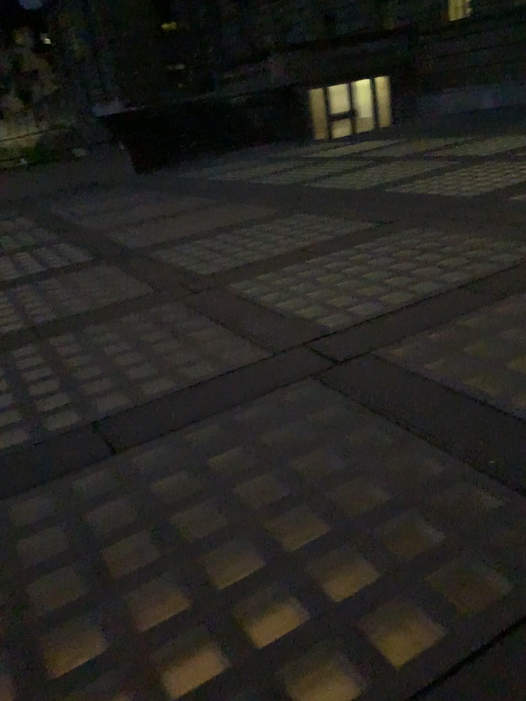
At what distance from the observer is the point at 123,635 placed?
1.77 m

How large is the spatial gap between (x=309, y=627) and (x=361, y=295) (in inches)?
114

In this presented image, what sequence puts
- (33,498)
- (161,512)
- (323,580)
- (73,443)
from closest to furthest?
(323,580) < (161,512) < (33,498) < (73,443)

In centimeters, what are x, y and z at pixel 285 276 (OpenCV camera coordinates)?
(20, -56, 492)

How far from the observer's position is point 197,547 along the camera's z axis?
2.08 m

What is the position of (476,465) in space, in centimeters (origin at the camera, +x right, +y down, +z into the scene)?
(83, 47, 225)

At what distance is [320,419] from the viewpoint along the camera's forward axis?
2.78 meters

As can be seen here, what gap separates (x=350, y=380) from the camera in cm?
308

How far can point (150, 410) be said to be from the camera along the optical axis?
10.1 ft

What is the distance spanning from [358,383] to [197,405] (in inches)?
33.6

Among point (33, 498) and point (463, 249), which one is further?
point (463, 249)

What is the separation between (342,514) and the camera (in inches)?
83.7

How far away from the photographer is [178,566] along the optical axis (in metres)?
2.01

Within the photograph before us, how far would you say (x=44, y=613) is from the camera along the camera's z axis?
1888mm

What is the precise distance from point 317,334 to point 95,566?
207 cm

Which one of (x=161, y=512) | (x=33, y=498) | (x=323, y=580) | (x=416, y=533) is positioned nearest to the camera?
(x=323, y=580)

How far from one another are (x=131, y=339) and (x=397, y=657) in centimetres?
296

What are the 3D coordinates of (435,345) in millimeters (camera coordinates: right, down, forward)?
(984, 12, 3301)

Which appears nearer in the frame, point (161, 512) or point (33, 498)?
point (161, 512)

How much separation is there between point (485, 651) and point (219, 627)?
2.44 feet

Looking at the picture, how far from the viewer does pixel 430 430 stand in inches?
99.5

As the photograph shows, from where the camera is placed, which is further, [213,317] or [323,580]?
[213,317]

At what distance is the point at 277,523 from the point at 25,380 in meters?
2.21
